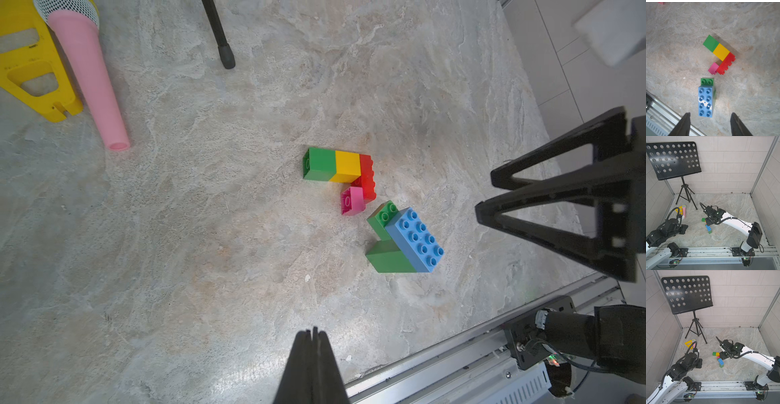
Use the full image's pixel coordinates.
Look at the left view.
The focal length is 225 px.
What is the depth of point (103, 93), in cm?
23.8
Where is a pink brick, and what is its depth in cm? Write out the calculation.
Position in the image: (352, 200)
Opposite edges: (352, 186), (354, 215)
Size in the image = sqrt((354 - 352)**2 + (215 - 186)**2) = 29 px
True size ~ 3.7 cm
Depth = focal length * true size / size in the image = 225 * 3.7 / 29 = 28.7 cm
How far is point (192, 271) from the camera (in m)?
0.248
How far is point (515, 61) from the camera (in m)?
0.574
